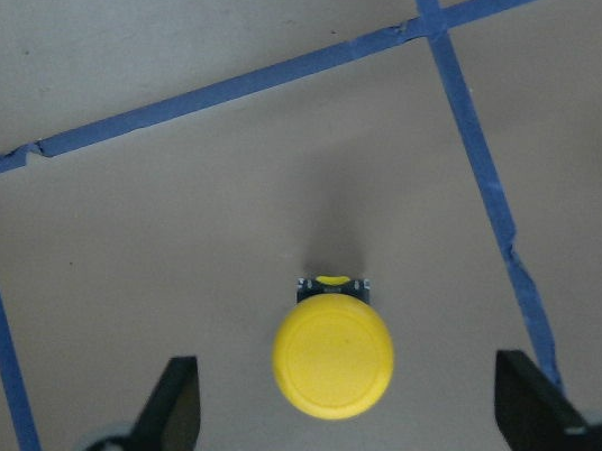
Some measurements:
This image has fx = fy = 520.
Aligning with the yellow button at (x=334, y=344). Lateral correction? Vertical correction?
0.002 m left; 0.001 m up
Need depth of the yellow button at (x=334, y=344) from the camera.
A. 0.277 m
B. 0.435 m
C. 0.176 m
C. 0.176 m
